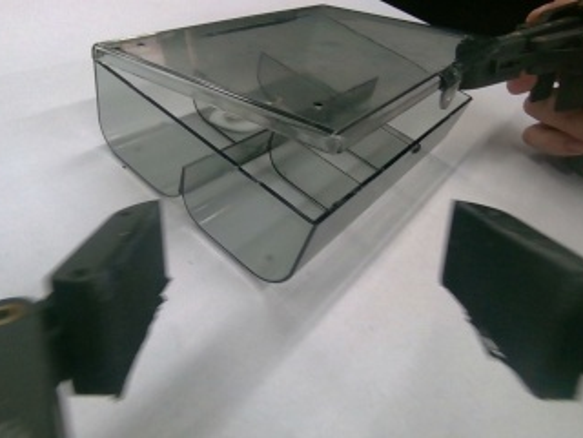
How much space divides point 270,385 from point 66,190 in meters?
0.12

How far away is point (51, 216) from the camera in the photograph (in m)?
0.15

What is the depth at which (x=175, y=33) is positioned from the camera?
0.20 m

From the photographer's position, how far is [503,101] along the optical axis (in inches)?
15.96

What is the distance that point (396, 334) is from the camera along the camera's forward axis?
16.4 cm

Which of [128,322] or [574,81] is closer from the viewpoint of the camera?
[128,322]

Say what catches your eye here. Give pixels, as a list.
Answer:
- box [270,183]

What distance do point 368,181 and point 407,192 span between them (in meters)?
0.09

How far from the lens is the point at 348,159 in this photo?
0.801 ft

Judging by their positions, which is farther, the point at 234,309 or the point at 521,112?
the point at 521,112

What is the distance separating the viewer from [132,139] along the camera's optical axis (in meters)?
0.17

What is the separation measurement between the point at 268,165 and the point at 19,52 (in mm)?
169

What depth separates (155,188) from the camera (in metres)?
0.18

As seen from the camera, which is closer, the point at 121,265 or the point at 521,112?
the point at 121,265

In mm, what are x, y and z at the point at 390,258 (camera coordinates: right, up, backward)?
(48, -19, -196)

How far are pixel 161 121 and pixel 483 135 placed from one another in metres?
0.28

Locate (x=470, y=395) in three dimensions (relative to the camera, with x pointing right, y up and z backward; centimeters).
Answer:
(6.8, -6.7, -15.5)

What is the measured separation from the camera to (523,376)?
3.09 inches
